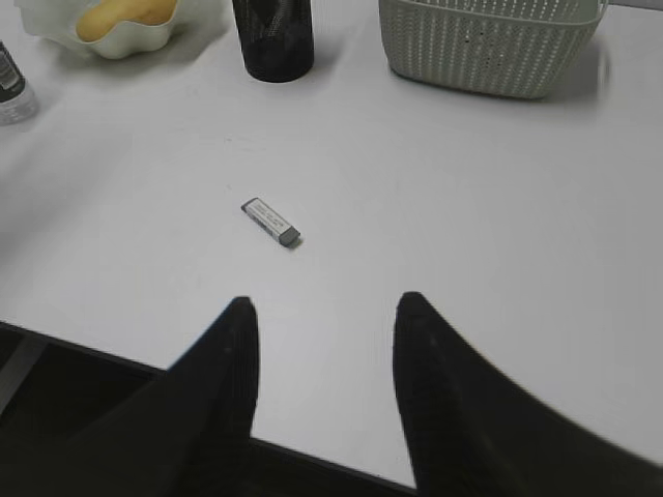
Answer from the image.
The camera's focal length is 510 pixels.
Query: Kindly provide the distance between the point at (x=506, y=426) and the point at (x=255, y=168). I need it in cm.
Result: 39.2 cm
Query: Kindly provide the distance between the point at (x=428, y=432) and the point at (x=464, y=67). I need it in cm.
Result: 42.4 cm
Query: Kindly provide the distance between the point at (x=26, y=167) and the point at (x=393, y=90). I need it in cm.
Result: 34.1 cm
